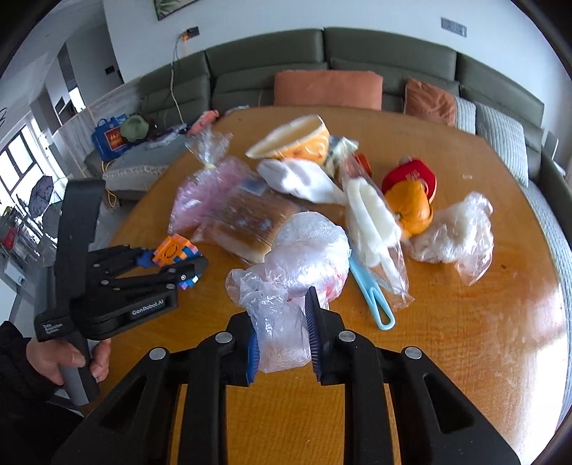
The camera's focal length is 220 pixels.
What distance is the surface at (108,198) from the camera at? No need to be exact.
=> Approximately 1.36 metres.
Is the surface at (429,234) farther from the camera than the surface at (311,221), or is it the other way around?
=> The surface at (429,234).
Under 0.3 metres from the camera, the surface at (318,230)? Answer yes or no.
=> Yes.
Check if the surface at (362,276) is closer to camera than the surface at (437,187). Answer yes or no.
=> Yes.
